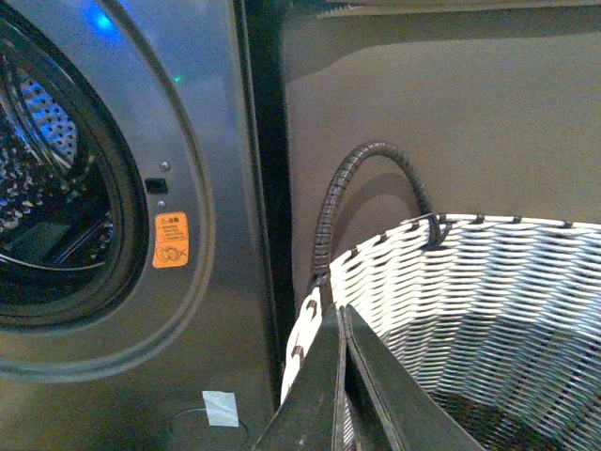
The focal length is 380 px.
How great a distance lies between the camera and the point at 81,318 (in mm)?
431

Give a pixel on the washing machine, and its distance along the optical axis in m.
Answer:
(217, 113), 0.293 m

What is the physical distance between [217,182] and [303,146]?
82 millimetres

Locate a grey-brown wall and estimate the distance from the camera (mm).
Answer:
(451,113), 301 mm

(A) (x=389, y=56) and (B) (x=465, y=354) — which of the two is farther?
(B) (x=465, y=354)

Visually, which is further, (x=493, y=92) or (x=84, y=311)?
(x=84, y=311)

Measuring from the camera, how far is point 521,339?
0.396 m

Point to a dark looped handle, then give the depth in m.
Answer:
[337,188], 0.249 m

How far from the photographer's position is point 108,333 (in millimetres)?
428

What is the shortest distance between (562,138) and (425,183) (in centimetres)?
11.2

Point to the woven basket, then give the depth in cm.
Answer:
(488, 283), 36.9 cm

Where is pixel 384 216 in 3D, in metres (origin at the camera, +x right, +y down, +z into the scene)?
(0.079, -0.013, 0.352)

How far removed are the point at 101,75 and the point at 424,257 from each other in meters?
0.312

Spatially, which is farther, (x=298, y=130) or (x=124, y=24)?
(x=298, y=130)

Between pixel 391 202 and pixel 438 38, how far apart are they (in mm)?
137

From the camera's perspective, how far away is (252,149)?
12.42 inches

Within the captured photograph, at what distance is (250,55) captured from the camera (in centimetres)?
28.6

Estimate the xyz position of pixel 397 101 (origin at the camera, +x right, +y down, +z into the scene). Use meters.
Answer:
(0.078, -0.103, 0.300)

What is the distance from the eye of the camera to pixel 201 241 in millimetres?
357

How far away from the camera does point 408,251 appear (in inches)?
12.99

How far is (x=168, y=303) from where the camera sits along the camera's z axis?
0.398 meters
